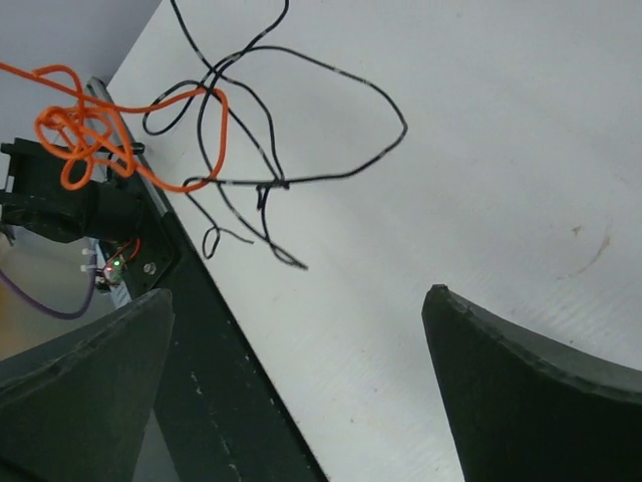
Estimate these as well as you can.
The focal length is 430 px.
[request] Is the distance from the camera to point (527, 448) greater than the distance to point (594, 145)?
[A] No [B] Yes
[reply] [A] No
[request] How much distance separates the camera from point (343, 258)?
[A] 13.7 centimeters [B] 53.3 centimeters [C] 21.5 centimeters [D] 33.9 centimeters
[reply] [D] 33.9 centimeters
[request] So how far away from us is point (422, 401) in this picture?
[A] 40.6 centimeters [B] 19.6 centimeters [C] 28.2 centimeters
[reply] [C] 28.2 centimeters
